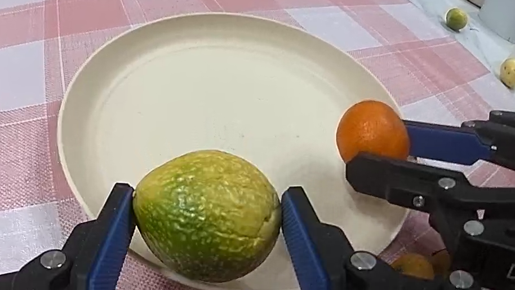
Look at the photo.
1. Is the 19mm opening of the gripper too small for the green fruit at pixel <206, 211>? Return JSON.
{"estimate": true}
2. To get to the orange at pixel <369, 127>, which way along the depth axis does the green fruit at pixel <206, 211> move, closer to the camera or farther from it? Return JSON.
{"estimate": "farther"}
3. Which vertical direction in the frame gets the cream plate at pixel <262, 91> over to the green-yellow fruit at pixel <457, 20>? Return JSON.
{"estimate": "up"}
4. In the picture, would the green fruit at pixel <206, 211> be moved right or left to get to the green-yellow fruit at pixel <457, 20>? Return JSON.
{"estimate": "right"}
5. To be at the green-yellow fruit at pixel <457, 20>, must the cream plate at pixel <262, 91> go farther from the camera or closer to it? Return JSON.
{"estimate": "farther"}
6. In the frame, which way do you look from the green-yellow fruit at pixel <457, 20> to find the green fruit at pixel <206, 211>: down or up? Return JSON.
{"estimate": "down"}
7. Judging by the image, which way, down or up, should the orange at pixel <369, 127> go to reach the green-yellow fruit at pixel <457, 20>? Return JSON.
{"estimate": "up"}
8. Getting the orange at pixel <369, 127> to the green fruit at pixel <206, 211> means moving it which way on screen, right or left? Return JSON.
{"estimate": "left"}
